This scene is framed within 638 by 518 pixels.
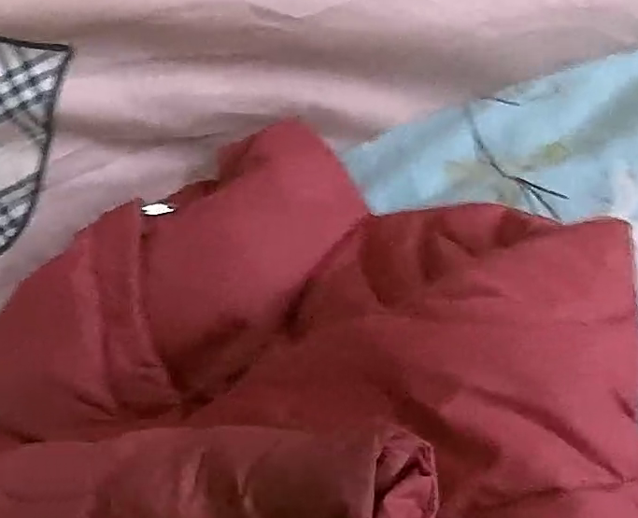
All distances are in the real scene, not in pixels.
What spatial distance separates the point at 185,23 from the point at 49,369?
0.208 meters

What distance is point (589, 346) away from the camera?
0.151 meters

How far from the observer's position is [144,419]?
0.934 ft

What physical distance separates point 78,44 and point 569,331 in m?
0.303

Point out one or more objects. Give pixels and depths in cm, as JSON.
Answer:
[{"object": "red jacket", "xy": [282, 381], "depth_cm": 18.5}]

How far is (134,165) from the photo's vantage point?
361 millimetres

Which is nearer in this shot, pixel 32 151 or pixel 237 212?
pixel 237 212

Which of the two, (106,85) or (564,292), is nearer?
(564,292)

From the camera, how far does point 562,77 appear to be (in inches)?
11.67

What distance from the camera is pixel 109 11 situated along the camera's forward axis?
0.964 ft

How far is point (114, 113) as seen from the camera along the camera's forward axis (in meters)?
0.334

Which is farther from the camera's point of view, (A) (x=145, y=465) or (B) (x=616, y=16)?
(B) (x=616, y=16)

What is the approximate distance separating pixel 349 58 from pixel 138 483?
25.2 cm

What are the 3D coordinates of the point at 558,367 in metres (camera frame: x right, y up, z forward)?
(0.065, -0.027, 0.146)

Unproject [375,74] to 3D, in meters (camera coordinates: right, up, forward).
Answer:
(0.031, 0.107, 0.318)

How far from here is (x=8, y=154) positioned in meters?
0.343

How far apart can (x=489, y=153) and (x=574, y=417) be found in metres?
0.181

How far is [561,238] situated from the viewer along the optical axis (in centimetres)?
17.9
